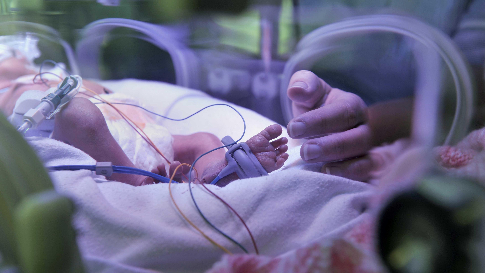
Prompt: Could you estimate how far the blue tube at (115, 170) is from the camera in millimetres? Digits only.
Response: 323

